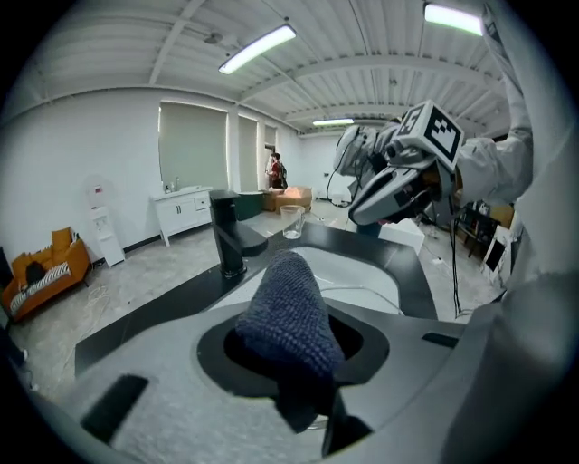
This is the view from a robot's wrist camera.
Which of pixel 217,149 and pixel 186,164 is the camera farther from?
pixel 217,149
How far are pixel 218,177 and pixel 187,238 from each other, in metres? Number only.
1.58
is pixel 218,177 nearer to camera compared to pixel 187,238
No
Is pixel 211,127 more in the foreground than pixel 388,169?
No
